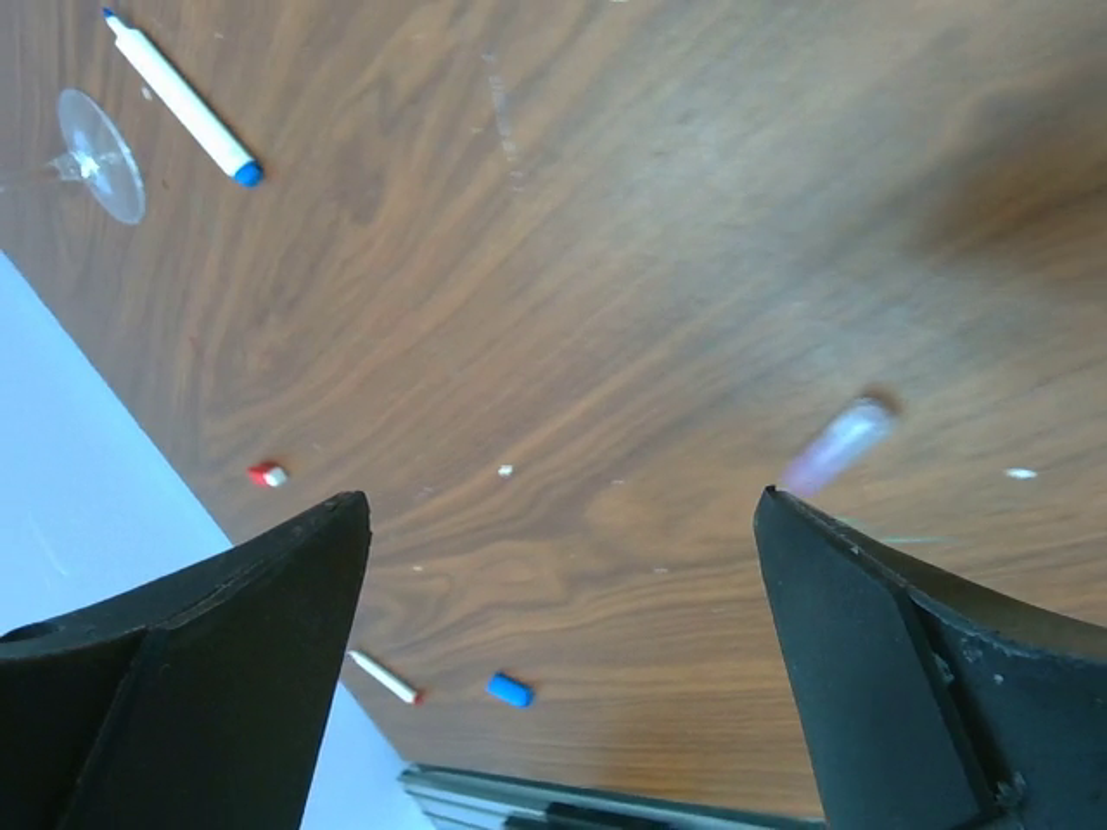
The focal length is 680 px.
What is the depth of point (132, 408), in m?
0.64
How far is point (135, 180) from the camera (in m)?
0.40
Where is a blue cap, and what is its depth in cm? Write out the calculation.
Location: (509, 690)
Endpoints: (489, 680), (531, 701)
Size in pixels = √((531 − 489)² + (701 − 680)²) = 47 px
Actual size ≈ 3.2 cm
Distance from the camera = focal length × actual size / size in pixels = 680 × 3.2 / 47 = 46.3 cm
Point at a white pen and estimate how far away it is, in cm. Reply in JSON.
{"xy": [232, 156], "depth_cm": 32.1}
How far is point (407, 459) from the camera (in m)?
0.38
